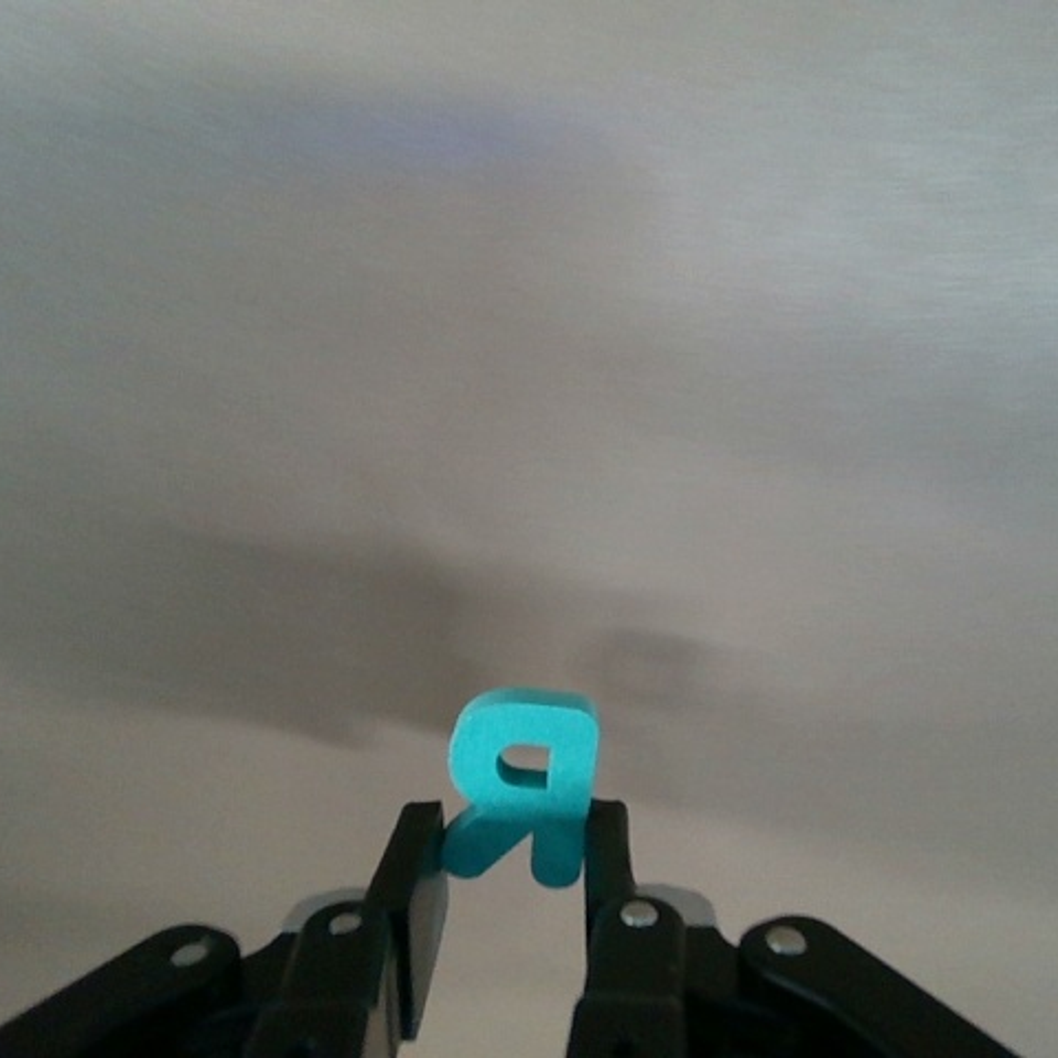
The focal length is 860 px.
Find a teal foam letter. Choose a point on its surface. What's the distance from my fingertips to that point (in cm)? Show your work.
Where the fingertips would meet: pixel (513, 842), depth ≈ 16.4 cm
Teal foam letter: pixel (512, 803), depth ≈ 13.6 cm
Forward = object depth − fingertip depth = 13.6 − 16.4 = -2.8 cm
Right of the fingertips ≈ 0.2 cm
Down from the fingertips ≈ -1.6 cm
Distance = √(forward² + right² + down²) = √((-2.8)² + 0.2² + (-1.6)²) = 3.2 cm
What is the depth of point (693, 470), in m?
0.176
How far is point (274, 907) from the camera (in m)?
0.218
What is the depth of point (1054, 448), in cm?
17.4
